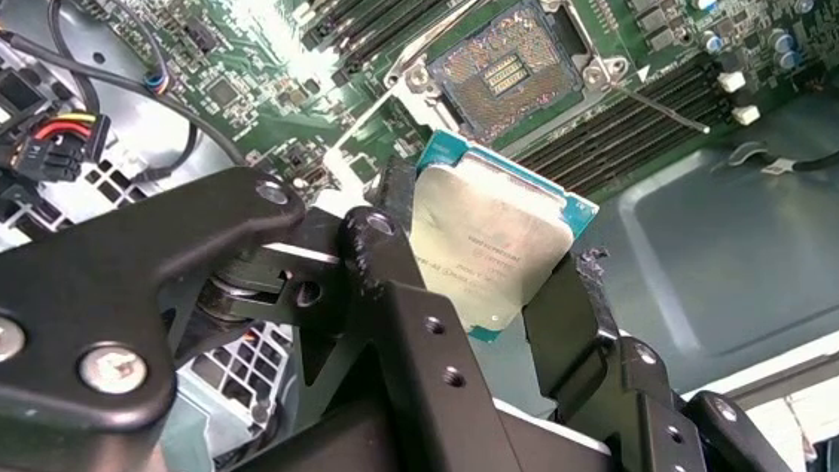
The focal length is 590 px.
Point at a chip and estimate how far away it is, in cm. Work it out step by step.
Location: (509, 72)
Endpoints: (451, 105), (560, 38)
Apparent span = sqrt((560 - 451)^2 + (105 - 38)^2) = 128 px
Real span ≈ 6.0 cm
Distance = focal length * real span / apparent span = 590 * 6.0 / 128 = 27.7 cm
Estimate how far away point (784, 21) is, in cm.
27.0
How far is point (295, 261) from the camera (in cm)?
10.6
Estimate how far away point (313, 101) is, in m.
0.297
